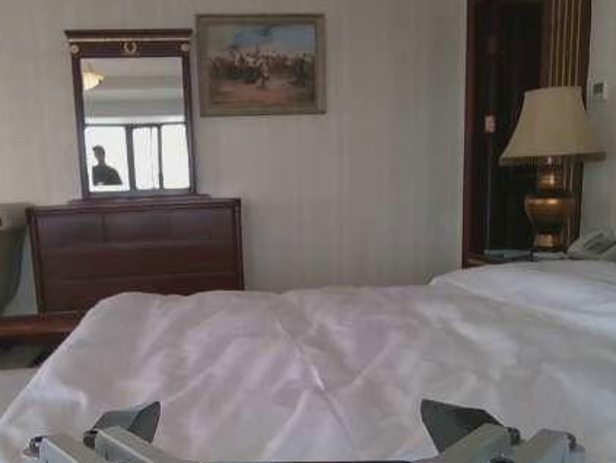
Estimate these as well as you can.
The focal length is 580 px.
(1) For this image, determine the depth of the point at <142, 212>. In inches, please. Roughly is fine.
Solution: about 123in
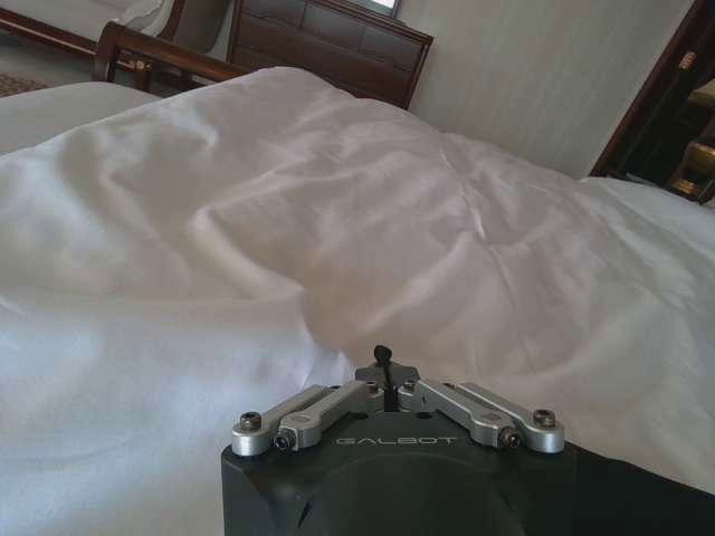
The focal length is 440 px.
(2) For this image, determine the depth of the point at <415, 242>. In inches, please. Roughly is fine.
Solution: about 20in
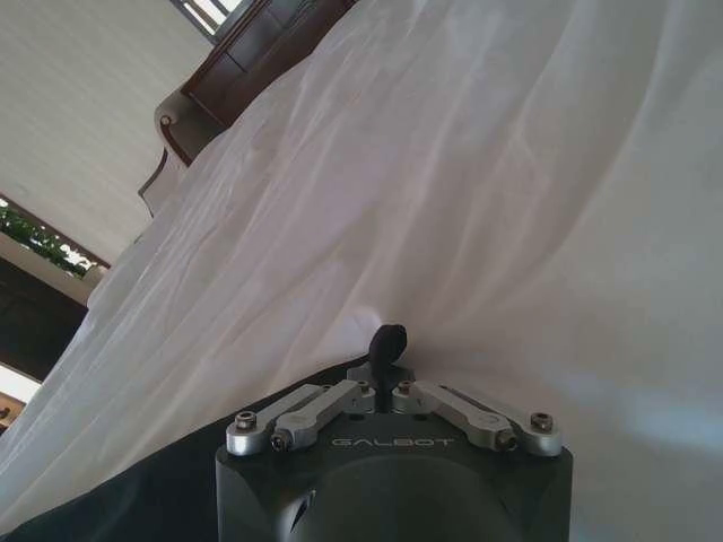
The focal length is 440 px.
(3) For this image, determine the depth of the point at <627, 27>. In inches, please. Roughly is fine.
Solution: about 9in
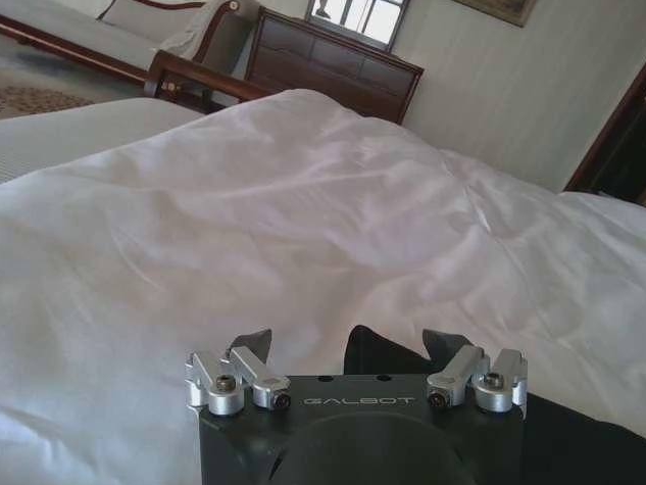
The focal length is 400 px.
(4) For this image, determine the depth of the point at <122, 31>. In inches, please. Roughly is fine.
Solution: about 116in
